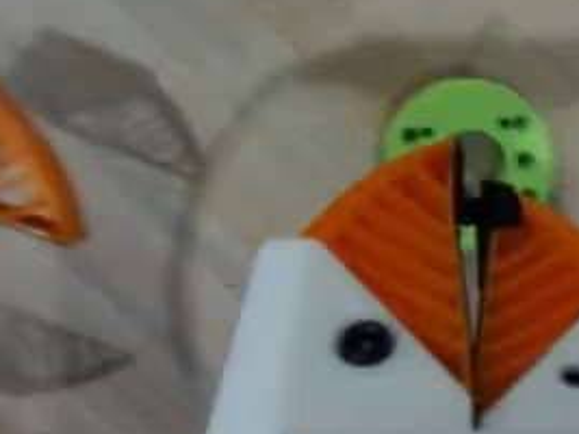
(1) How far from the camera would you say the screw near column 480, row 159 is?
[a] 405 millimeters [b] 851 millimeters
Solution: a
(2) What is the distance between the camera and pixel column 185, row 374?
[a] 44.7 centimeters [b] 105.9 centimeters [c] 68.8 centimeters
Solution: a
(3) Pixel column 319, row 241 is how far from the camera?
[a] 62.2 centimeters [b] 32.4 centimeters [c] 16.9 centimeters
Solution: c
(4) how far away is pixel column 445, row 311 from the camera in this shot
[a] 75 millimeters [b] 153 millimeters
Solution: b
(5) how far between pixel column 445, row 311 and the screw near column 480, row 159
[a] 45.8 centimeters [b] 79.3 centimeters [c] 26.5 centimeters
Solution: c
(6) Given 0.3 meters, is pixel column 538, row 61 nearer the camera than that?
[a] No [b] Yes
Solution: a
